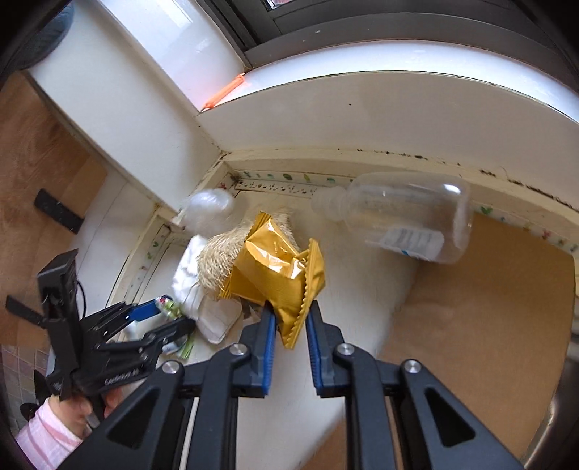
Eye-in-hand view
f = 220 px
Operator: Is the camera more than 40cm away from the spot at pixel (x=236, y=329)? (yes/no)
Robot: no
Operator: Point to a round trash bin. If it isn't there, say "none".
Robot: none
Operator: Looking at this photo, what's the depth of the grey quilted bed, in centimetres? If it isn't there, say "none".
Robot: none
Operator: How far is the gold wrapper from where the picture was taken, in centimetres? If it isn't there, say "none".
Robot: 10.6
